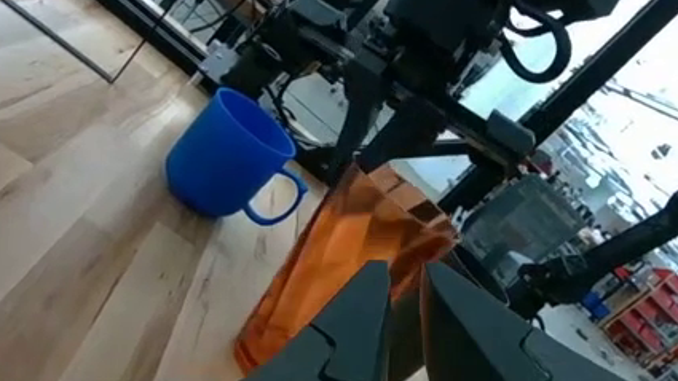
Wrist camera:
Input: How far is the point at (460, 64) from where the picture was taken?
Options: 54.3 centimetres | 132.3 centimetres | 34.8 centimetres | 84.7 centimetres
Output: 34.8 centimetres
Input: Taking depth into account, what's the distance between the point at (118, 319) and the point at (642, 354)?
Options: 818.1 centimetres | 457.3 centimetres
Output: 457.3 centimetres
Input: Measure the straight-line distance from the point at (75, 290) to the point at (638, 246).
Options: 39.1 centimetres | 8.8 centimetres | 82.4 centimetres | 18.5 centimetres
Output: 82.4 centimetres
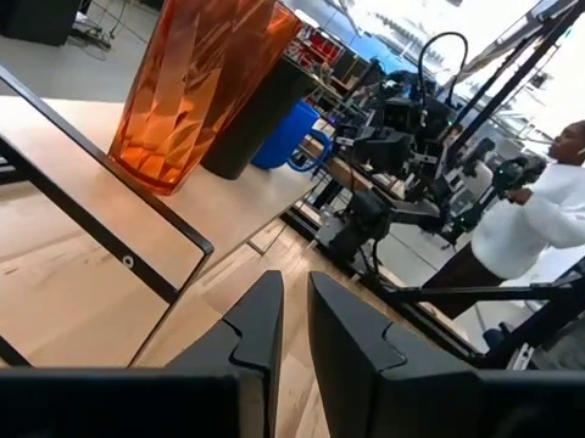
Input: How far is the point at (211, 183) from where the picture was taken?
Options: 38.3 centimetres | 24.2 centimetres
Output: 38.3 centimetres
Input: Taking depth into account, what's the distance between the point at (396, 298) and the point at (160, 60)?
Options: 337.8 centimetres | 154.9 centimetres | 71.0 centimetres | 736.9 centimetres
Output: 71.0 centimetres
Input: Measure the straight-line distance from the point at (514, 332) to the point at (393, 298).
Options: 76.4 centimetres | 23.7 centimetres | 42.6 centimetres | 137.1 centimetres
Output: 23.7 centimetres
